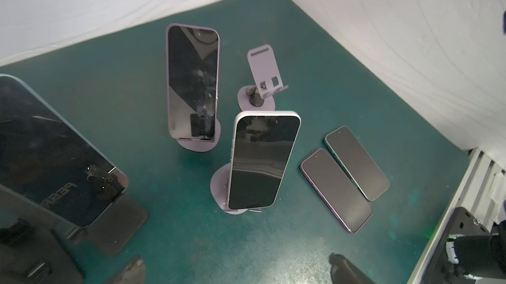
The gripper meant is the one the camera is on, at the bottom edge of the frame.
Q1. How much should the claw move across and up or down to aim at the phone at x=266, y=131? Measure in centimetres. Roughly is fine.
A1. right 3, up 2

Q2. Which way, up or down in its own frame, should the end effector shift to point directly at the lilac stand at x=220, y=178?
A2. down

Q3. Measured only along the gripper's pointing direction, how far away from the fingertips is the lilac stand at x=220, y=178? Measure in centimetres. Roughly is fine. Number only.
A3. 22

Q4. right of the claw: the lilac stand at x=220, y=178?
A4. No.

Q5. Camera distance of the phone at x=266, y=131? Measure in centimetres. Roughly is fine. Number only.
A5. 20

